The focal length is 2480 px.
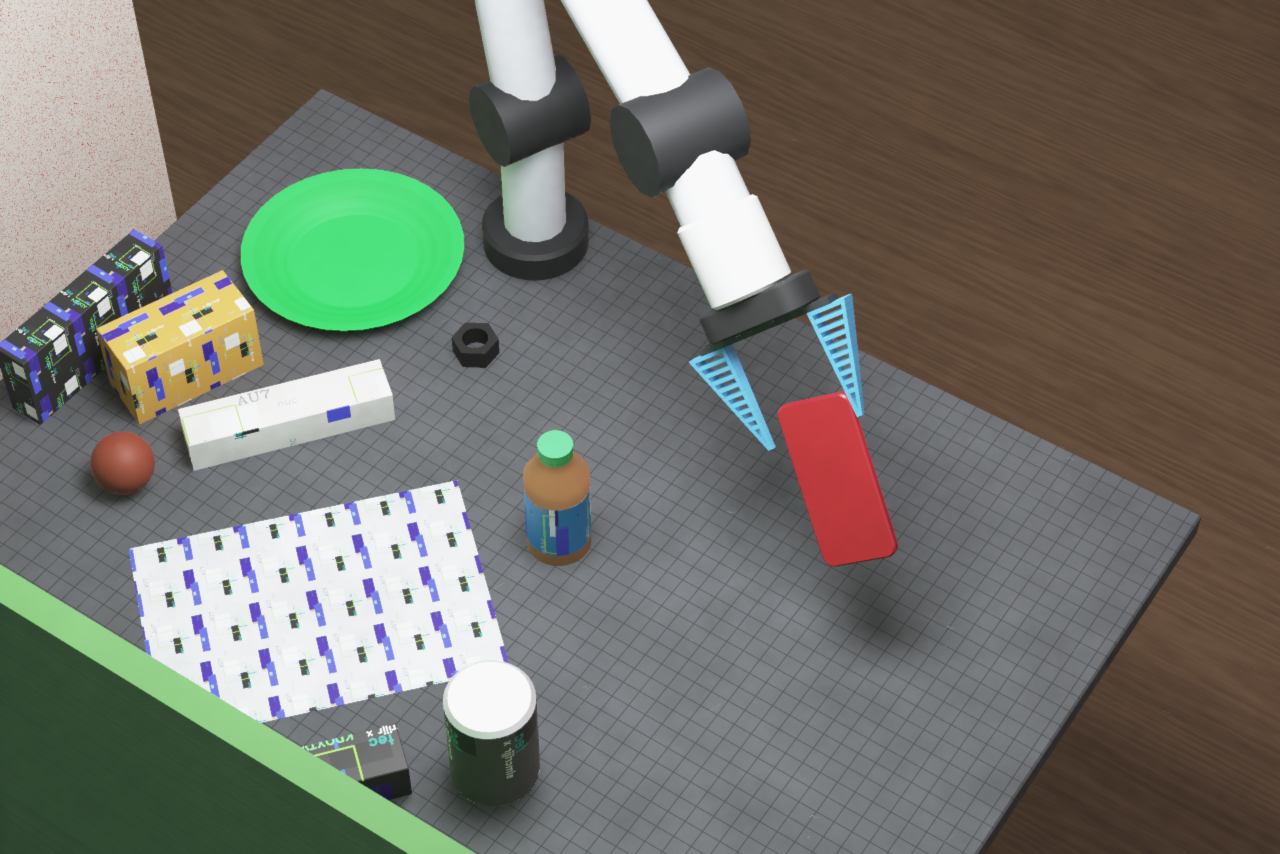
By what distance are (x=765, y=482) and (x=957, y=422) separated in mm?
193

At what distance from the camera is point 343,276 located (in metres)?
2.397

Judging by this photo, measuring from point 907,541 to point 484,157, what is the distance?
140.3 centimetres

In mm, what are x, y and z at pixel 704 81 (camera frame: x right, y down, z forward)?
(51, -276, 1978)

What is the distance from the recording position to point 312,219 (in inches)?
96.15

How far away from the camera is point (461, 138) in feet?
11.358

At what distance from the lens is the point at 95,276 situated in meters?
2.286

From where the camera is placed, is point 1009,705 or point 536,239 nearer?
point 1009,705

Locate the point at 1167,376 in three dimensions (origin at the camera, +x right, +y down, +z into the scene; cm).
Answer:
(67.7, -6.5, 318.3)

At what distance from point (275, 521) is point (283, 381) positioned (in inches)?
6.49

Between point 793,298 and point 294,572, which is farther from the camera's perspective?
point 294,572

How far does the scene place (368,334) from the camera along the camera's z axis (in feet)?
7.726

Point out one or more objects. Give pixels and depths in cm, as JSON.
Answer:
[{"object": "can", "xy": [492, 732], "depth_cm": 194.3}, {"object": "box", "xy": [71, 325], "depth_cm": 225.1}]

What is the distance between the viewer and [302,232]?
7.982 feet

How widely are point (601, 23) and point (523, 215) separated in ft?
1.285

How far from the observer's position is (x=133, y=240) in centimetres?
231.5

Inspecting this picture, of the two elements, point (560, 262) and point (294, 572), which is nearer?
point (294, 572)

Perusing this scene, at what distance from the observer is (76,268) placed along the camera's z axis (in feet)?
9.262
